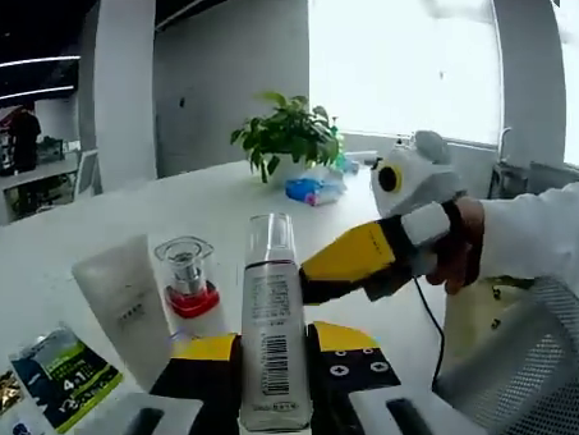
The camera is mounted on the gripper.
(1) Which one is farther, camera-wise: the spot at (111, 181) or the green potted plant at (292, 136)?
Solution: The spot at (111, 181), it's more distant.
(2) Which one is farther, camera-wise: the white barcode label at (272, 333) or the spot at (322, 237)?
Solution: The spot at (322, 237), it's more distant.
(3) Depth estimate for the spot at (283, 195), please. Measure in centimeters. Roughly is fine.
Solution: The camera is 92 cm from the spot at (283, 195).
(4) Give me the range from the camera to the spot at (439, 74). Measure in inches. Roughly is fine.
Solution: Around 70 in.
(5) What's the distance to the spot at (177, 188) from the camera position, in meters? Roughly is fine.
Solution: About 0.99 m from the camera.
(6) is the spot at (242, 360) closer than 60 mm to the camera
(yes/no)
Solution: no
